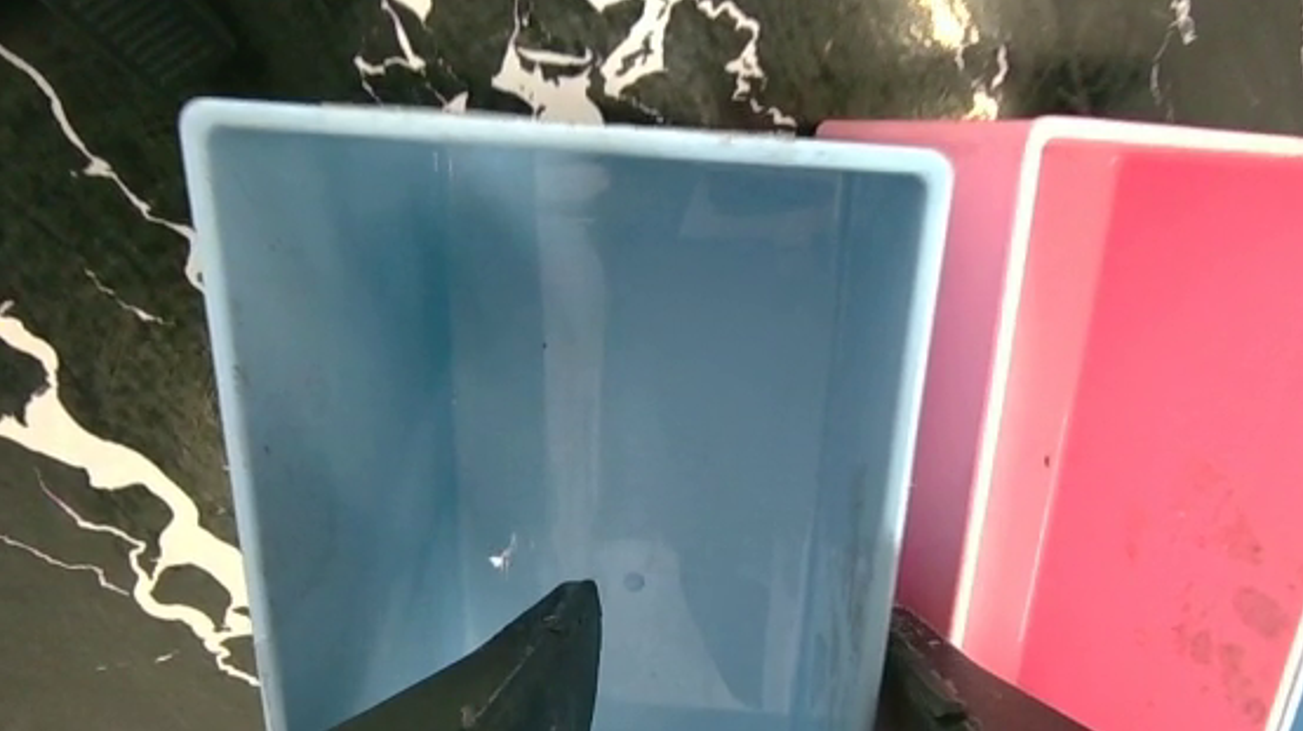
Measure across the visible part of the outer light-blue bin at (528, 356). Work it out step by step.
Actual size ≈ 7.6 cm
Opposite edges: (246, 553), (890, 603)
Apparent size = √((890 - 246)² + (603 - 553)²) = 646 px
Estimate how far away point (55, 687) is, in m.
0.165
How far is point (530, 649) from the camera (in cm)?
10.9
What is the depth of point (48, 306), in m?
0.143
